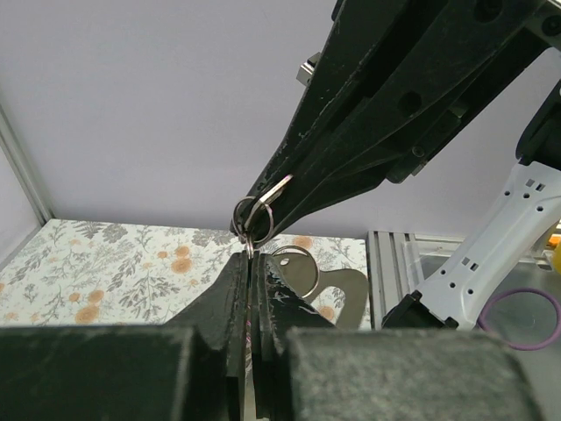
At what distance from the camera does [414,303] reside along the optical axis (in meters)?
0.44

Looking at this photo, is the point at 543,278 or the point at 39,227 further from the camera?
the point at 39,227

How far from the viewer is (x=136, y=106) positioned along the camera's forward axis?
67.0cm

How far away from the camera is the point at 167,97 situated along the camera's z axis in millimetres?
654

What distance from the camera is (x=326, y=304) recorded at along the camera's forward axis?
62.2 centimetres

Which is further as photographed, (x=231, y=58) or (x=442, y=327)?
(x=231, y=58)

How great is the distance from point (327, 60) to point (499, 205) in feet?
1.23

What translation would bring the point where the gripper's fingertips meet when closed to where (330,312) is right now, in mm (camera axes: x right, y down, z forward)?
(90, 146, 467)

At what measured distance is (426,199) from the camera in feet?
2.37

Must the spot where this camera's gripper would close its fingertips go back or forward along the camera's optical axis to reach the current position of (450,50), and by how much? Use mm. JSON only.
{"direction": "back", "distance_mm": 32}

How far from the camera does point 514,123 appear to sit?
62.1 centimetres

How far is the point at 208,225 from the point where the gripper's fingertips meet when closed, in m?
0.69

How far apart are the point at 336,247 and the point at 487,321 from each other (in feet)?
0.91

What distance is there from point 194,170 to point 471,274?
0.52m

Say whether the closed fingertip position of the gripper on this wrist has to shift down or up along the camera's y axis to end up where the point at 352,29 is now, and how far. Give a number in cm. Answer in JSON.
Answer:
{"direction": "up", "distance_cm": 8.1}

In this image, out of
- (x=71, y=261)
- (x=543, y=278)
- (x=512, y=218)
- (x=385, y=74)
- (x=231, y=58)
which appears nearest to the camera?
(x=385, y=74)

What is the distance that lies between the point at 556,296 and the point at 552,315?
45 millimetres

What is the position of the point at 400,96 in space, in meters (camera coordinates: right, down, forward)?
(0.040, -0.038, 0.128)

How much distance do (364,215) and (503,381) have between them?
741mm

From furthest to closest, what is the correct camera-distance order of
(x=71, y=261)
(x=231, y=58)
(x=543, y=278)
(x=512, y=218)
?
1. (x=71, y=261)
2. (x=543, y=278)
3. (x=231, y=58)
4. (x=512, y=218)

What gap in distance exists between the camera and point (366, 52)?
0.13 metres

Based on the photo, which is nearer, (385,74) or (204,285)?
(385,74)

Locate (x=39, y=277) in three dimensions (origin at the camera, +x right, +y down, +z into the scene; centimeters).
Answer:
(-46.0, 12.8, 68.7)

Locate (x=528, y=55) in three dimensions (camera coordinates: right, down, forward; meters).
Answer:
(0.087, -0.054, 0.137)

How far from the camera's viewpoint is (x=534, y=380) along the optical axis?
0.52 metres

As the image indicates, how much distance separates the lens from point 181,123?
68.1cm

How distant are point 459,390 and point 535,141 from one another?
1.552 ft
